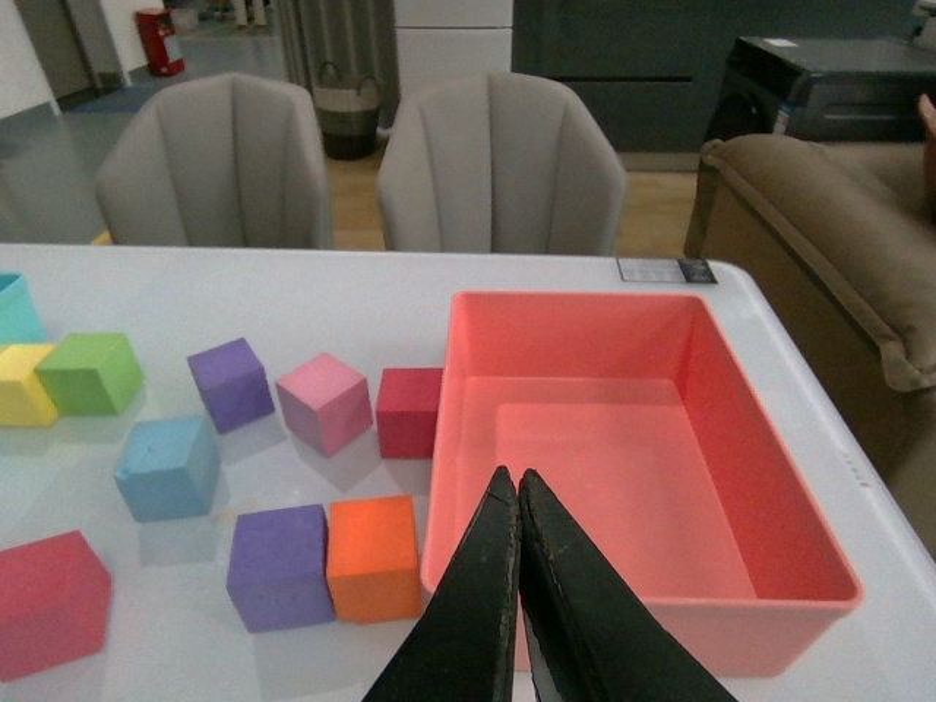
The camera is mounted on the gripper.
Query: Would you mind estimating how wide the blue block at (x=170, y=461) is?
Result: I'd estimate 8.1 centimeters.
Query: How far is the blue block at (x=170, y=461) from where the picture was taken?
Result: The camera is 45.4 centimeters from the blue block at (x=170, y=461).
